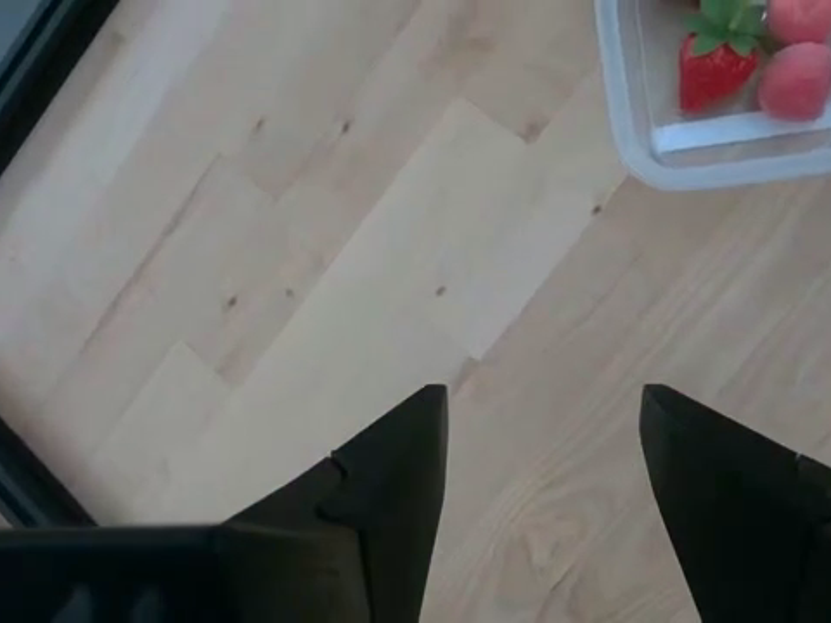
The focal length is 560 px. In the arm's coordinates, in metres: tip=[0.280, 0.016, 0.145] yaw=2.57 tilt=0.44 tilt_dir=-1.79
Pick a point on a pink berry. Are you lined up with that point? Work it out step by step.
Pink berry: pixel (802, 68)
Spot straight below the gripper: (574, 378)
Gap right in the picture ≈ 0.095 m
Gap up in the picture ≈ 0.126 m
Picture right, in the arm's axes = (cos(yaw), sin(yaw)) = (cos(2.57), sin(2.57)) = (-0.841, 0.541)
Picture up, in the arm's axes = (-sin(yaw), cos(yaw)) = (-0.541, -0.841)
Move = gap right × picture right + gap up × picture up = 0.095 × (-0.841, 0.541) + 0.126 × (-0.541, -0.841) = (-0.148, -0.055) m
Goal = tip + move = (0.280, 0.016) + (-0.148, -0.055) = (0.132, -0.039) m
Length of the move = √((-0.148)² + (-0.055)²) = 0.158 m
Lined up (within 0.02 m)? 0.158 ≥ 0.02, so no
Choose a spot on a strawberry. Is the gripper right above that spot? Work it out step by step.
Strawberry: pixel (719, 59)
Spot straight below the gripper: (574, 378)
Gap right in the picture ≈ 0.063 m
Gap up in the picture ≈ 0.132 m
Picture right, in the arm's axes = (cos(yaw), sin(yaw)) = (cos(2.57), sin(2.57)) = (-0.841, 0.541)
Picture up, in the arm's axes = (-sin(yaw), cos(yaw)) = (-0.541, -0.841)
Move = gap right × picture right + gap up × picture up = 0.063 × (-0.841, 0.541) + 0.132 × (-0.541, -0.841) = (-0.124, -0.077) m
Goal = tip + move = (0.280, 0.016) + (-0.124, -0.077) = (0.156, -0.061) m
Length of the move = √((-0.124)² + (-0.077)²) = 0.146 m
Lined up (within 0.02 m)? 0.146 ≥ 0.02, so no
